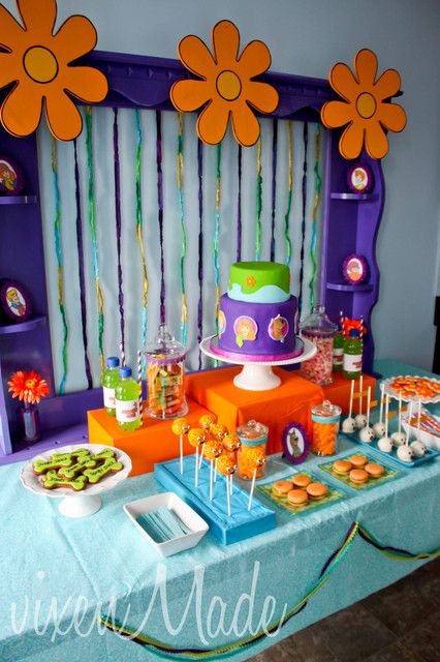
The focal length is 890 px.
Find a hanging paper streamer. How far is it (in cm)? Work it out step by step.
Location: (94, 235)
Edges: (88, 107), (102, 371)
Size in pixels = √((102 - 88)² + (371 - 107)²) = 264 px
Actual size ≈ 73.5 cm
Distance = focal length · actual size / size in pixels = 890 · 73.5 / 264 = 247.8 cm
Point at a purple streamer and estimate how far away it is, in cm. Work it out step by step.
Location: (82, 271)
Edges: (75, 139), (88, 387)
Size in pixels = √((88 - 75)² + (387 - 139)²) = 248 px
Actual size ≈ 68.7 cm
Distance = focal length · actual size / size in pixels = 890 · 68.7 / 248 = 246.5 cm
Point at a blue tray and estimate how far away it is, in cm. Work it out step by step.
Location: (218, 504)
Edges: (155, 464), (263, 532)
Size in pixels = √((263 - 155)² + (532 - 464)²) = 128 px
Actual size ≈ 29.8 cm
Distance = focal length · actual size / size in pixels = 890 · 29.8 / 128 = 207.2 cm
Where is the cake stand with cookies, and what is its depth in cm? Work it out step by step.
Location: (76, 476)
Edges: (22, 483), (130, 469)
Size in pixels = √((130 - 22)² + (483 - 469)²) = 109 px
Actual size ≈ 25.9 cm
Distance = focal length · actual size / size in pixels = 890 · 25.9 / 109 = 211.5 cm
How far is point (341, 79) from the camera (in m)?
2.663
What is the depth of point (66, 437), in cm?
247.2
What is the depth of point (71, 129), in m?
2.277
